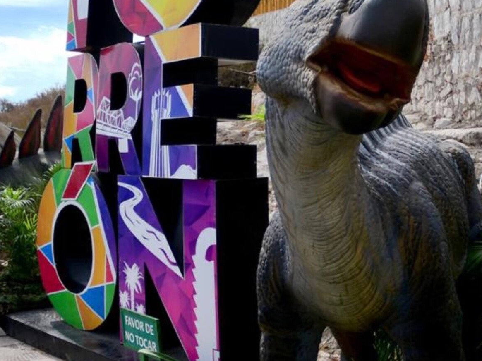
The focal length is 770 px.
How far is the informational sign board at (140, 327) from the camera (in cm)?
438.7
